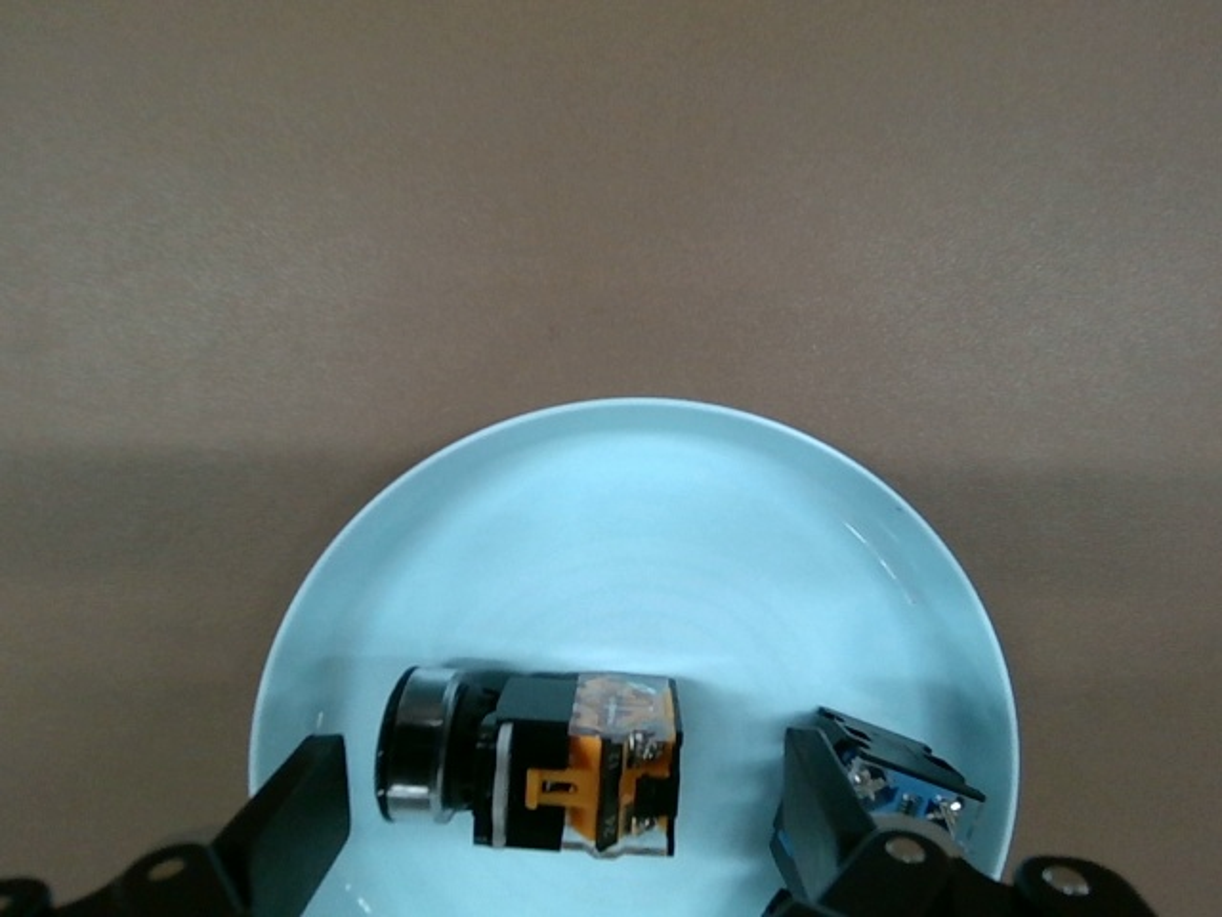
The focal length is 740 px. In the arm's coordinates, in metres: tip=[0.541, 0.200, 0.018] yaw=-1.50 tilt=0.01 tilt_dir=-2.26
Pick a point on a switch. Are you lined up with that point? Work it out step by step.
Switch: at (535, 761)
Spot straight below the gripper: (570, 746)
Error right in the picture ≈ -0.007 m
Error up in the picture ≈ 0.000 m
Picture right, in the arm's axes = (cos(yaw), sin(yaw)) = (cos(-1.50), sin(-1.50)) = (0.071, -0.997)
Picture up, in the arm's axes = (-sin(yaw), cos(yaw)) = (0.997, 0.071)
Move = error right * picture right + error up * picture up = -0.007 * (0.071, -0.997) + 0.000 * (0.997, 0.071) = (0.000, 0.007) m
New position = tip + move = (0.541, 0.200) + (0.000, 0.007) = (0.541, 0.207) m
Length of the move = sqrt(0.000^2 + 0.007^2) = 0.007 m
Lined up (within 0.02 m)? 0.007 < 0.02, so yes
